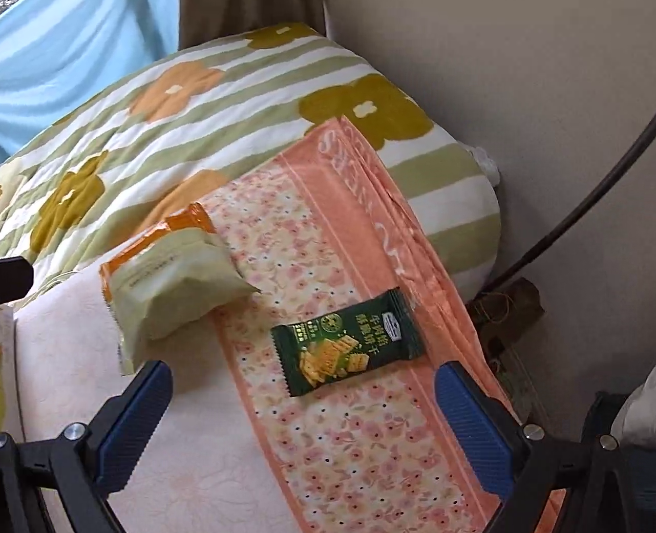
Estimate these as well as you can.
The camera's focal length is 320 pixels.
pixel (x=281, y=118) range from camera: 60 centimeters
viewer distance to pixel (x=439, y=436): 18 centimeters
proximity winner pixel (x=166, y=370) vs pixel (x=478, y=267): Pixel (x=166, y=370)
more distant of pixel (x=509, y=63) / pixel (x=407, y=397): Pixel (x=509, y=63)
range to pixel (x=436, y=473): 17 centimeters
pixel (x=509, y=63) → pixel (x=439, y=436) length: 67 centimeters
